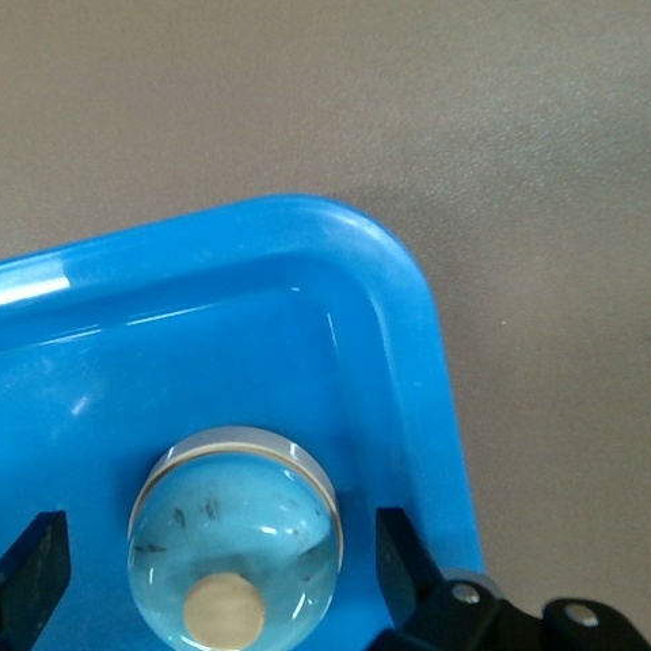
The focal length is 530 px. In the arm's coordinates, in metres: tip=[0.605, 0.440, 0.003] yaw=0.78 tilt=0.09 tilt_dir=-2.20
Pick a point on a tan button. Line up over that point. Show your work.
Tan button: pixel (224, 612)
Spot straight below the gripper: (222, 518)
Offset right in the image: about 0.006 m
Offset up in the image: about -0.004 m
Image right, in the arm's axes = (cos(yaw), sin(yaw)) = (cos(0.78), sin(0.78)) = (0.711, 0.703)
Image up, in the arm's axes = (-sin(yaw), cos(yaw)) = (-0.703, 0.711)
Move = offset right * image right + offset up * image up = 0.006 * (0.711, 0.703) + (-0.004) * (-0.703, 0.711) = (0.007, 0.001) m
Goal = tip + move = (0.605, 0.440) + (0.007, 0.001) = (0.612, 0.441) m
Distance to move = sqrt(0.007^2 + 0.001^2) = 0.007 m
Already lined up (within 0.02 m)? 0.007 < 0.02, so yes
